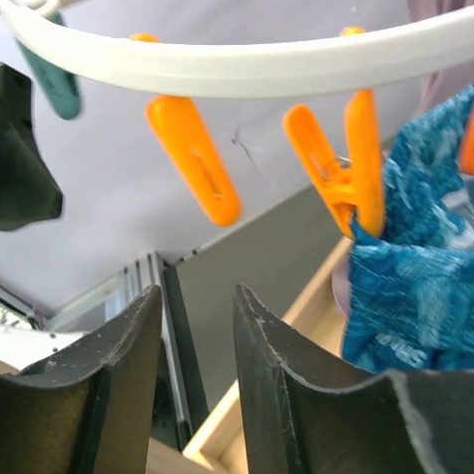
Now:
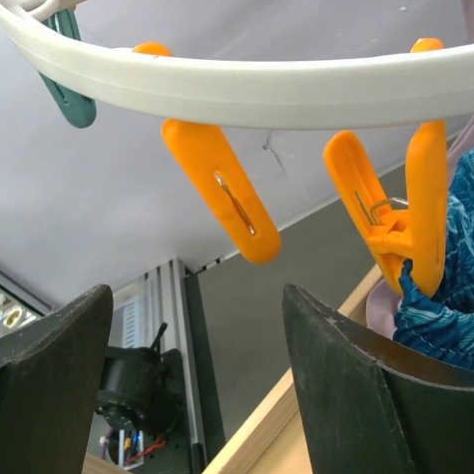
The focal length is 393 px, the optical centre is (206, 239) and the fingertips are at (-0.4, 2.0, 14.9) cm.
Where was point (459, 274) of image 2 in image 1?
[397, 222]
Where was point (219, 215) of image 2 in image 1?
[191, 182]
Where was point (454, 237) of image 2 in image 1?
[392, 191]
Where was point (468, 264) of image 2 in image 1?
[403, 213]
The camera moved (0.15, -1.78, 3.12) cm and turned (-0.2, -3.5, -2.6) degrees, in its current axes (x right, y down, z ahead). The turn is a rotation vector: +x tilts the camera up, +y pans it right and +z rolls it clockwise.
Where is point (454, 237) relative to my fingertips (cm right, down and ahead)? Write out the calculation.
Match in image 1: (392, 191)
Lens distortion: small
With the camera's turn undone = (392, 191) rotated by (0.2, 3.5, 2.6) degrees = (424, 197)
Parallax in y = 197 - 237 = -40 px
Pixels from centre = 197 - 239 = -42 px
Depth = (focal length * move down - pixels from centre * move ahead) / parallax = (393 * (-1.78) - (-42) * 3.12) / (-40) = (-699.54 - (-131.04)) / (-40) = -568.5 / (-40) = 14.2 cm
Right of the camera = (x - centre x) * depth / focal length = (454 - 206) * 14.2 / 393 = 9.0 cm
Down from the camera = (y - centre y) * depth / focal length = (237 - 239) * 14.2 / 393 = -0.1 cm
Offset = (right, down, depth) - fingertips = (9.0, -0.1, 14.2) - (-0.4, 2.0, 14.9) = (9.4, -2.1, -0.7) cm
Would the fingertips close on that exact spot? no
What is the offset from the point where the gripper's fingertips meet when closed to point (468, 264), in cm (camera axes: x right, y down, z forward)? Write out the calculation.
Match in image 1: (403, 213)
Lens distortion: small
With the camera's turn undone = (403, 213) rotated by (0.2, 3.5, 2.6) degrees = (435, 221)
Parallax in y = 221 - 264 = -43 px
Pixels from centre = 221 - 239 = -18 px
Depth = (focal length * move down - pixels from centre * move ahead) / parallax = (393 * (-1.78) - (-18) * 3.12) / (-43) = (-699.54 - (-56.16)) / (-43) = -643.38 / (-43) = 15.0 cm
Right of the camera ≈ 10.2 cm
Down from the camera ≈ 1.0 cm
Offset = (right, down, depth) - fingertips = (10.2, 1.0, 15.0) - (-0.4, 2.0, 14.9) = (10.6, -1.0, 0.1) cm
Would the fingertips close on that exact spot? no
